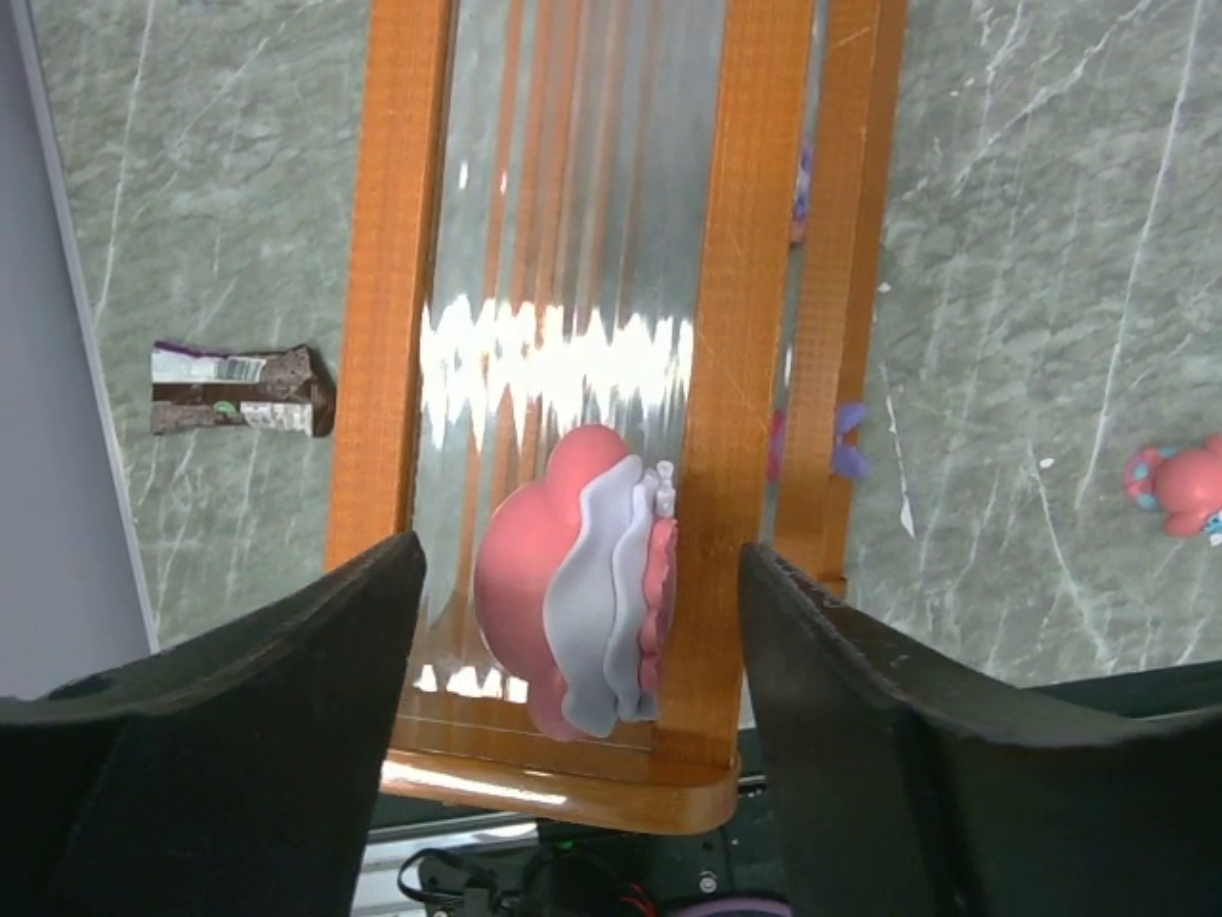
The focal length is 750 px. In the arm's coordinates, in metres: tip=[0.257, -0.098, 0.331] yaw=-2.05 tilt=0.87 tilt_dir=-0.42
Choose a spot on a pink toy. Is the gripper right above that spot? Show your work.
Pink toy: at (575, 562)
Where the gripper would land: (578, 552)
Offset right in the picture: about 0.000 m
Offset up in the picture: about -0.002 m
Picture right, in the arm's axes = (cos(yaw), sin(yaw)) = (cos(-2.05), sin(-2.05)) = (-0.461, -0.887)
Picture up, in the arm's axes = (-sin(yaw), cos(yaw)) = (0.887, -0.461)
Move = offset right * picture right + offset up * picture up = 0.000 * (-0.461, -0.887) + (-0.002) * (0.887, -0.461) = (-0.002, 0.001) m
New position = tip + move = (0.257, -0.098) + (-0.002, 0.001) = (0.255, -0.097) m
Length of the move = sqrt((-0.002)^2 + 0.001^2) = 0.002 m
Lined up (within 0.02 m)? 0.002 < 0.02, so yes
